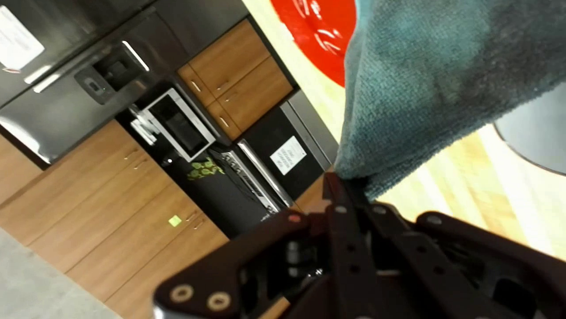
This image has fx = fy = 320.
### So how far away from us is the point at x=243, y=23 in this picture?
The depth is 109.1 in.

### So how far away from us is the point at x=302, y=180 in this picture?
The depth is 121.0 in.

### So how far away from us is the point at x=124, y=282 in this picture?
The depth is 112.6 in.

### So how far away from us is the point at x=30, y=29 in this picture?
The depth is 76.1 in.

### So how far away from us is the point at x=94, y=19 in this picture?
The depth is 82.1 in.

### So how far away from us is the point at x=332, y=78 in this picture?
The depth is 17.9 in.

